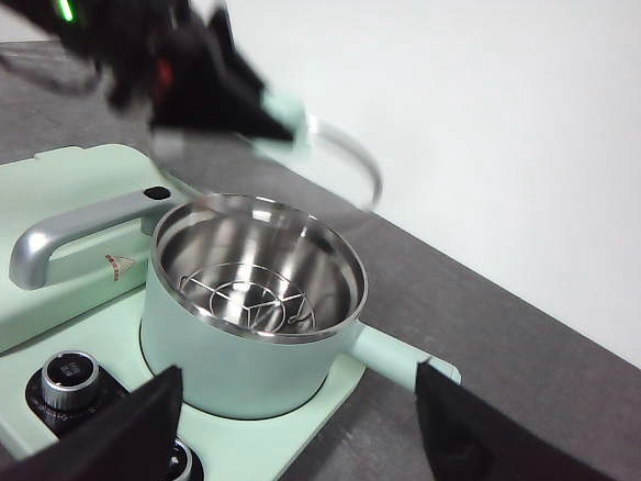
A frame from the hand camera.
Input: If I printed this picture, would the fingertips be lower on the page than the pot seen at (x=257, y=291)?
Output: yes
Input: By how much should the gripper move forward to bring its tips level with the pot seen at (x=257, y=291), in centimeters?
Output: 26.6 centimeters
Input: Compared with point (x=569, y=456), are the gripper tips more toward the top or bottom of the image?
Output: top
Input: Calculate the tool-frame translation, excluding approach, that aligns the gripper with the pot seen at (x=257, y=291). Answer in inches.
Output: 1.3 inches to the left; 3.8 inches down
